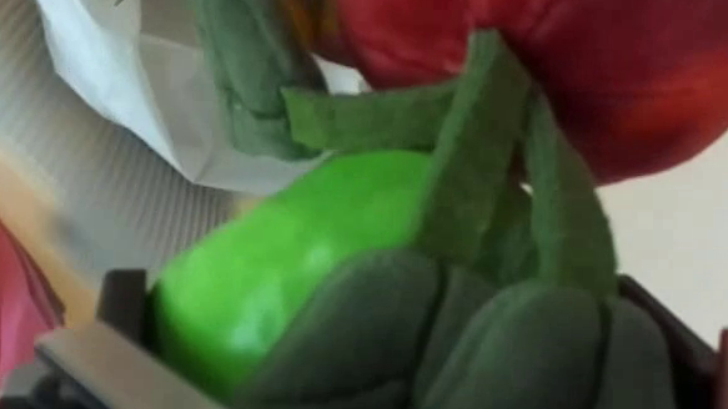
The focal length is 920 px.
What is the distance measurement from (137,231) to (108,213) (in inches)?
0.72

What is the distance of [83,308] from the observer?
38.5 centimetres

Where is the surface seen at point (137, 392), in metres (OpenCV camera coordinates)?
(-0.026, 0.022, 0.103)

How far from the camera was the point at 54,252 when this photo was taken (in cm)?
37.2

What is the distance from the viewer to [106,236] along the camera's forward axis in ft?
1.23

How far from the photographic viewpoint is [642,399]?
0.401 ft

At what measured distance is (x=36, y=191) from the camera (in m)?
0.36

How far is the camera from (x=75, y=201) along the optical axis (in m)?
0.37

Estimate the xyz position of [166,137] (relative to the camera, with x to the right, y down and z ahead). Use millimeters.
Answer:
(-83, -28, 377)

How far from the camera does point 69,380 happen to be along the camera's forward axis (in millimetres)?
109

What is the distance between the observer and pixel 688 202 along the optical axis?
59.7 cm

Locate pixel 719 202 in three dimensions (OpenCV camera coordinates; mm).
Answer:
(209, -2, 600)

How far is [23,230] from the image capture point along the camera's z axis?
1.199 feet
